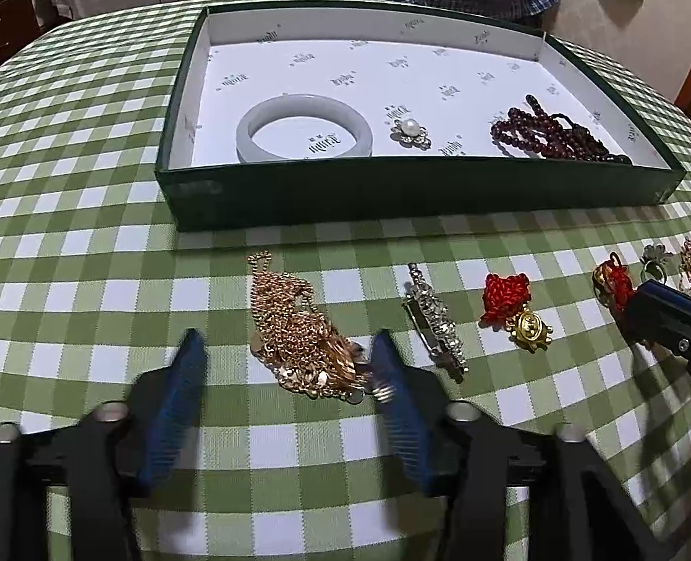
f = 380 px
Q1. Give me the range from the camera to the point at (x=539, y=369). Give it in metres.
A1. The point at (x=539, y=369) has a depth from the camera of 0.136 m.

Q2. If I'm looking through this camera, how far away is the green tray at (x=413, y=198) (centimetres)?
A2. The depth of the green tray at (x=413, y=198) is 15.8 cm.

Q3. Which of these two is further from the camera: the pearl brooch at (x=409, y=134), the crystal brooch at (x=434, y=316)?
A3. Out of the pearl brooch at (x=409, y=134) and the crystal brooch at (x=434, y=316), the one further from the camera is the pearl brooch.

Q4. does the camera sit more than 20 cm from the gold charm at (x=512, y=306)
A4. No

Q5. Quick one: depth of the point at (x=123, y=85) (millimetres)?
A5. The depth of the point at (x=123, y=85) is 214 mm.

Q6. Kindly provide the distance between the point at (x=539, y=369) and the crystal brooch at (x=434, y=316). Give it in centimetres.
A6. The distance from the point at (x=539, y=369) to the crystal brooch at (x=434, y=316) is 5.1 cm.

